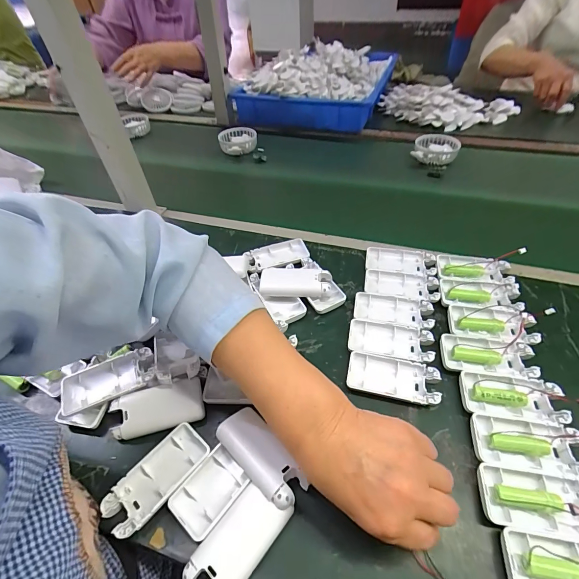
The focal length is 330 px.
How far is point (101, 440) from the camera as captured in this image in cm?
33.6

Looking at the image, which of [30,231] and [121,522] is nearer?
[30,231]

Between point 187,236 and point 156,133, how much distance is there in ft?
2.498

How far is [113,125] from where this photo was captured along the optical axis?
480 millimetres

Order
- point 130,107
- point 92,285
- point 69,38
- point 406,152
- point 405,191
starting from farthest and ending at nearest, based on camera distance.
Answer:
point 130,107
point 406,152
point 405,191
point 69,38
point 92,285

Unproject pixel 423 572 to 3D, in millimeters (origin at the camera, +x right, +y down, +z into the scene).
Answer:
(106, 223, 258)

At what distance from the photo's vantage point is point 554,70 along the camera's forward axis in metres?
0.807

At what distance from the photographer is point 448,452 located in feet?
1.024

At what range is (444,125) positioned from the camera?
31.27 inches

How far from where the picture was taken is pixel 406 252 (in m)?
0.481

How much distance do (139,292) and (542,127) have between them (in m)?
1.128

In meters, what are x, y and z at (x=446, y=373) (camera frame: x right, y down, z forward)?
(0.174, 0.094, 0.364)

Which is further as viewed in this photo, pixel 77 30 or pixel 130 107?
pixel 130 107

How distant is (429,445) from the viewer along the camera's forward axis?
25.9 cm

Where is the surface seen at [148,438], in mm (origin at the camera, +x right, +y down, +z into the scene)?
(-144, 152, 334)

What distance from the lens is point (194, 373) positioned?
1.114ft

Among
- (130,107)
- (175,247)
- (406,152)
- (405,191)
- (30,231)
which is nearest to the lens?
(30,231)

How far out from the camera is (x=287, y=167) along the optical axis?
69.3 cm

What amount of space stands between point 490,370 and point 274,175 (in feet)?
1.772

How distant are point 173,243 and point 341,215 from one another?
51.8 cm

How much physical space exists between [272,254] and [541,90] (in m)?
0.870

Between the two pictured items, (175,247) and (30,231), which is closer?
(30,231)

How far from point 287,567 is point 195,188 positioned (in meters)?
0.681
